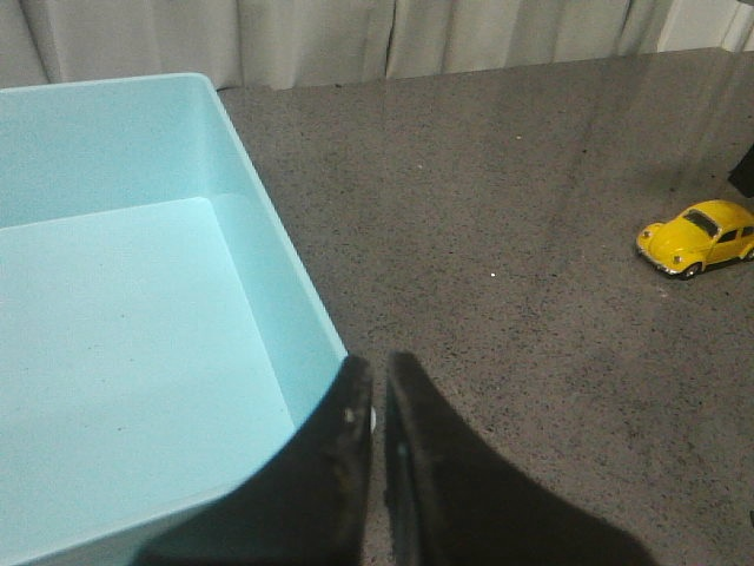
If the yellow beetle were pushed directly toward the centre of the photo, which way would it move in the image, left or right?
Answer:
left
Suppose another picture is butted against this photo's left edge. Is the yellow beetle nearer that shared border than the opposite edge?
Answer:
no
